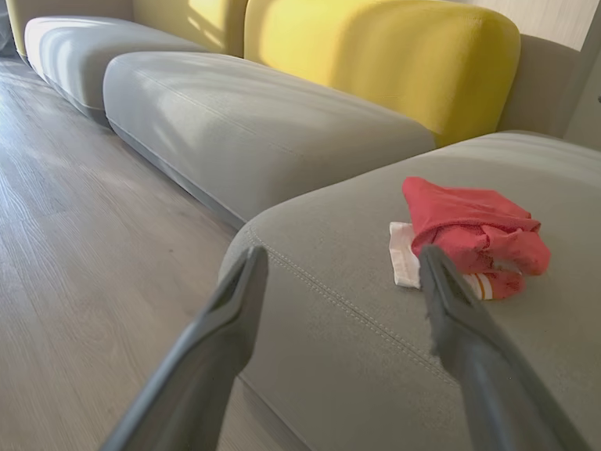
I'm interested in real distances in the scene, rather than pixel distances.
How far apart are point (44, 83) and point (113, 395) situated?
2.151 metres

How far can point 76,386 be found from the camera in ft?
2.289

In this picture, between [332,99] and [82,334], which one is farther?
[332,99]

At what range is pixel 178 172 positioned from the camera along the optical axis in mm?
1163

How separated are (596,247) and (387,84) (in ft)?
2.785

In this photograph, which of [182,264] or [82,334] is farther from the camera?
[182,264]

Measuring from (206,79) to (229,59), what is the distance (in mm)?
352

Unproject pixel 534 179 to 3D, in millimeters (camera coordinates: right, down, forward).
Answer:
(453, -89, 688)

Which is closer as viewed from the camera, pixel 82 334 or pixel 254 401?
pixel 254 401

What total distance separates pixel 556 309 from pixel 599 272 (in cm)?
12.2

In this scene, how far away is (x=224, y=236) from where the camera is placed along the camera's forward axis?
3.594 ft

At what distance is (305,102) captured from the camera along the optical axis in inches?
40.45

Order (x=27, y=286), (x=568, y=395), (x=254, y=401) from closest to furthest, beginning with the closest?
1. (x=568, y=395)
2. (x=254, y=401)
3. (x=27, y=286)

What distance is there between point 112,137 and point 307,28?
88.6 cm

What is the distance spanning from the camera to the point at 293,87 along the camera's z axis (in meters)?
1.173

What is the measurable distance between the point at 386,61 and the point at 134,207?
882mm

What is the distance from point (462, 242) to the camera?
1.205 ft

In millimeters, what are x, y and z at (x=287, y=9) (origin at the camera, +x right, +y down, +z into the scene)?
(-52, -840, 1470)

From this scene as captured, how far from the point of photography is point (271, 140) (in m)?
0.852

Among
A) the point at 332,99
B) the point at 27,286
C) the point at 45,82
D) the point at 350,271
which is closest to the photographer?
the point at 350,271

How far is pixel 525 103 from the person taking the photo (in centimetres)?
116.9

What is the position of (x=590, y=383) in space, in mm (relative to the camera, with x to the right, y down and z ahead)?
(260, 144, 315)

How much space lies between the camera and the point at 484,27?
97.6cm
